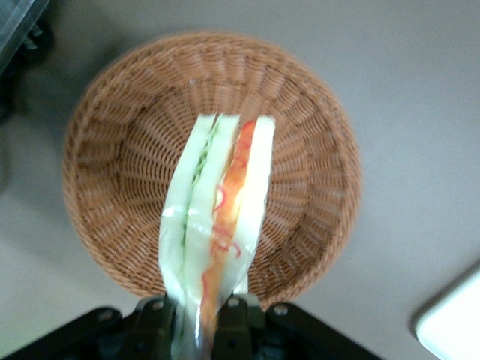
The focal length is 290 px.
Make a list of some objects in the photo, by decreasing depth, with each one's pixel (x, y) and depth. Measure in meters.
- white plastic object: [449, 329], 0.391 m
- brown wicker basket: [127, 136], 0.313 m

